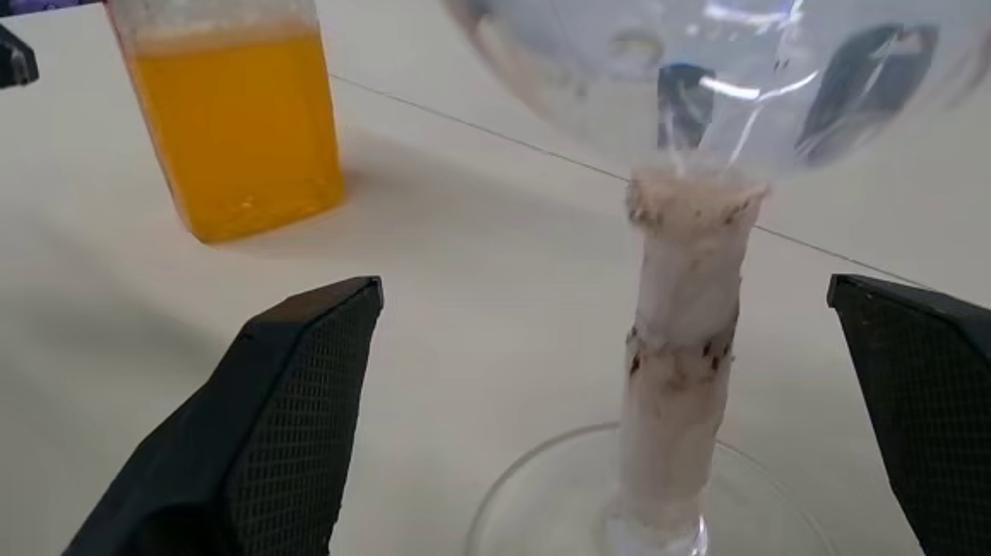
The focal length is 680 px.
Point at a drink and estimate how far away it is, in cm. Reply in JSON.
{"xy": [271, 159], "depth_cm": 23.2}
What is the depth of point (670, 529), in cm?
11.8
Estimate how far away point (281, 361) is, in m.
0.067
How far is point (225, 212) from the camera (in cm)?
23.0
